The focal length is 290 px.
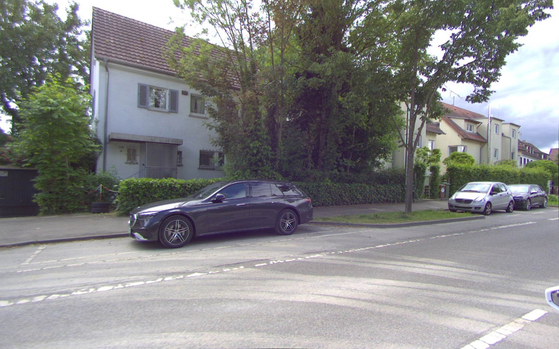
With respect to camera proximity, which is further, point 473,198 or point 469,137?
point 469,137

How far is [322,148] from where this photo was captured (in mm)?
15093

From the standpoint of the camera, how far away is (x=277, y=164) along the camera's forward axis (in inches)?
530

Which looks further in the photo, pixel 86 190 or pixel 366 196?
pixel 366 196

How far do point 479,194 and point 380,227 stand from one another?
333 inches

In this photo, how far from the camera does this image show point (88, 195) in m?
11.5

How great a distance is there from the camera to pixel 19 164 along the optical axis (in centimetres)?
1260

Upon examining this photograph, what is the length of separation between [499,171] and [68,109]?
30.6 m

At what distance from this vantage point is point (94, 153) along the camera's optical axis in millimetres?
13395

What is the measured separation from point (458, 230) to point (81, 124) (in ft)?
48.7

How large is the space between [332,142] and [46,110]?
12.4 m

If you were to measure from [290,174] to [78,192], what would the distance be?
28.6ft

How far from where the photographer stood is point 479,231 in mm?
8501

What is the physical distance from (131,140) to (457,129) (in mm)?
31475

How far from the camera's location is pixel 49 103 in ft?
34.8

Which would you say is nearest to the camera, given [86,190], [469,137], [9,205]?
[86,190]

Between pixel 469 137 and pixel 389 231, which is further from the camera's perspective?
pixel 469 137

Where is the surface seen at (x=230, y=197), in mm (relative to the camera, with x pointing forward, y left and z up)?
(8408, 1492, -585)

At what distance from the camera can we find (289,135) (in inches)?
540

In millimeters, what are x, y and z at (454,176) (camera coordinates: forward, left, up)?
(20799, -12499, 37)

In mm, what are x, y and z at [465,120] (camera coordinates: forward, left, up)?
(32304, -20672, 6099)

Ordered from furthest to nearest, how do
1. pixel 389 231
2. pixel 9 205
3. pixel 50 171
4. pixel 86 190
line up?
pixel 9 205 → pixel 86 190 → pixel 50 171 → pixel 389 231

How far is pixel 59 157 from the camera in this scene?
43.0 ft
